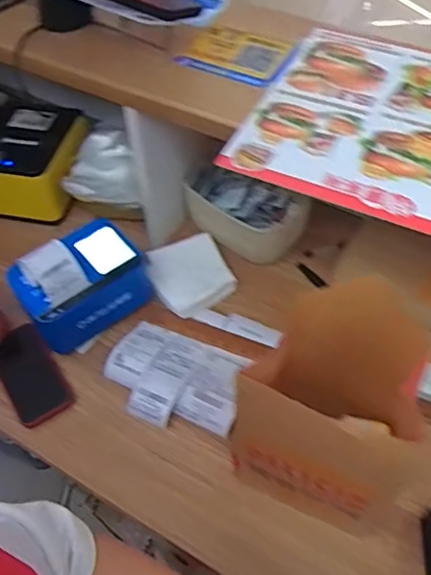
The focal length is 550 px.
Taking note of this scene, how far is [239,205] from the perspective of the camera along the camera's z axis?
36.42 inches

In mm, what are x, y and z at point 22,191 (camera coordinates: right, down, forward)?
(-387, -192, 1097)

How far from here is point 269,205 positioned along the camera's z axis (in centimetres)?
91.9

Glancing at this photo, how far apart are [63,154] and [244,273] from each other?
43.3 centimetres

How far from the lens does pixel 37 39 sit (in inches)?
34.36

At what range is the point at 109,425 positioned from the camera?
2.494 feet

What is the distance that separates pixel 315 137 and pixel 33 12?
0.642 metres

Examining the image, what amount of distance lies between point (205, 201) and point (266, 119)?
0.309 m

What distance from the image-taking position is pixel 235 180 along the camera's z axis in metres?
0.910

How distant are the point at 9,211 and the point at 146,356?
0.540 metres

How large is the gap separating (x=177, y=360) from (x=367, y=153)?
1.267 feet

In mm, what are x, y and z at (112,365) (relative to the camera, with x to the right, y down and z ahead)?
(-152, 115, 797)

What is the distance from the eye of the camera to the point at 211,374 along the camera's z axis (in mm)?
776

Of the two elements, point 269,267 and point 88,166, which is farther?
point 88,166

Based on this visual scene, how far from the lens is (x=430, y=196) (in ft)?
1.787

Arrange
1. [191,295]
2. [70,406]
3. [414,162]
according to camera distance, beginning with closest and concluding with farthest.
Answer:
[414,162] < [70,406] < [191,295]

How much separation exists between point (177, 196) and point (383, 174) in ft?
1.442

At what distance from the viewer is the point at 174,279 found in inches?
35.08

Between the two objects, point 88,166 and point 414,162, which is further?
point 88,166

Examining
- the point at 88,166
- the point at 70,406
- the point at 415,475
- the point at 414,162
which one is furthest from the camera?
the point at 88,166

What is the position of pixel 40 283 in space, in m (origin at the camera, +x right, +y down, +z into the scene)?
(-0.254, -0.006, 0.790)

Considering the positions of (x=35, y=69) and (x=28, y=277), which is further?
(x=35, y=69)

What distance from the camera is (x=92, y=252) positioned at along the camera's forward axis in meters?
0.841
